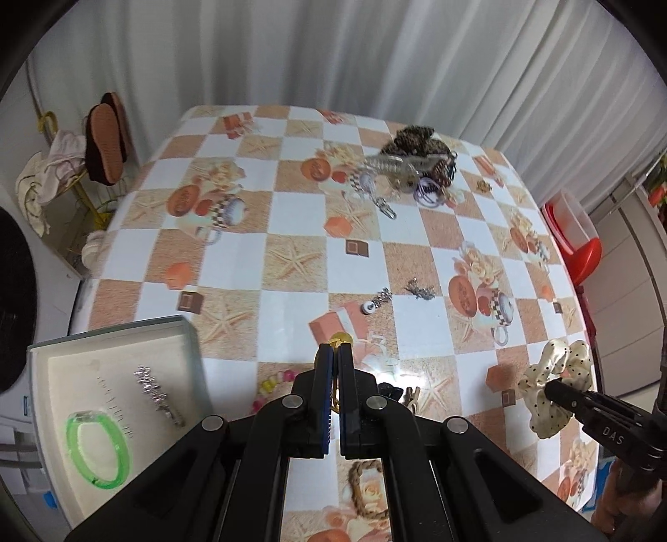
i need the depth for point (x=164, y=268)
Answer in millimeters. Digits only.
Answer:
217
farther from camera: point (x=176, y=104) or the point located at (x=156, y=390)?
Answer:
point (x=176, y=104)
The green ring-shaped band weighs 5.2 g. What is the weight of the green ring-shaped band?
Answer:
5.2 g
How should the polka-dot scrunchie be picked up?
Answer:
Pinch a fold of its soft fabric gently and lift it straight up.
How far off is point (x=221, y=366) from whoever took this picture? Answer in millimeters. Digits only.
Answer:
193
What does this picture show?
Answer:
A black gripper reaches over a table with a checkered, starfish-patterned cover, where hair ties, bracelets and other small accessories are scattered beside a pale tray holding a few more.
Which of point (x=357, y=362) or point (x=268, y=107) is the shorter distance from the camera?
Answer:
point (x=357, y=362)
